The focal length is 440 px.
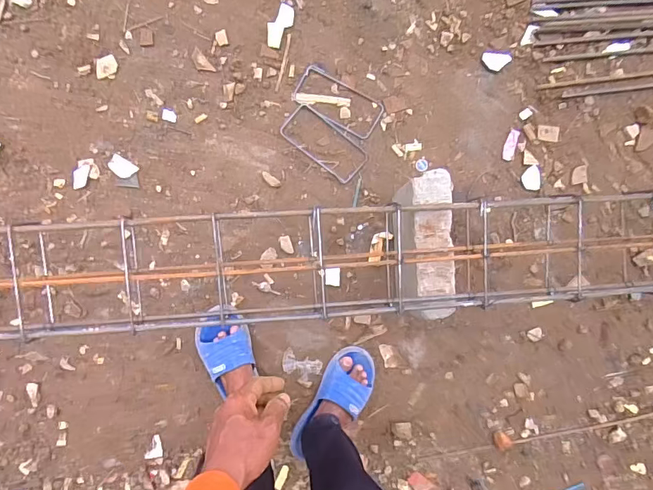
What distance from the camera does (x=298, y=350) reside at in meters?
1.03

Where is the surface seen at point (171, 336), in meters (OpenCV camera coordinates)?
(-0.355, 0.210, 1.008)

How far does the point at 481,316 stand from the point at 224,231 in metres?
0.64

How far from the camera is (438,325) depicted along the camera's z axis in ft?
3.44

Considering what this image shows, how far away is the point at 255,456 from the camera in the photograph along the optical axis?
1.444 feet

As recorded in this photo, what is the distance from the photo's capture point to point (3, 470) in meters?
0.98

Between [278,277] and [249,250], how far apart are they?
0.09 metres

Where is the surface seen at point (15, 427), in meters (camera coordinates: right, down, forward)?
(-0.694, 0.407, 0.982)

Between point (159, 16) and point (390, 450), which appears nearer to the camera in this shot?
point (159, 16)

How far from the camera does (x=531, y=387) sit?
41.95 inches

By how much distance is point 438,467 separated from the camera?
106.9 cm

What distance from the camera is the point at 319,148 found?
1.01 m

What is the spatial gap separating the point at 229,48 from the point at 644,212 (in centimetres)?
103.3

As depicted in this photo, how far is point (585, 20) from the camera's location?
1.00 meters

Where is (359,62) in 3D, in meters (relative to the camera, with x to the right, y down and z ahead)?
(0.074, -0.413, 0.998)

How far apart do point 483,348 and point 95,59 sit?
1096 millimetres

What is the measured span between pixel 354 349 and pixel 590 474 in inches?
26.60

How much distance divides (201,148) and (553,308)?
2.956ft

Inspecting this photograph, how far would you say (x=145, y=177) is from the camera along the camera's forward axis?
3.233 ft
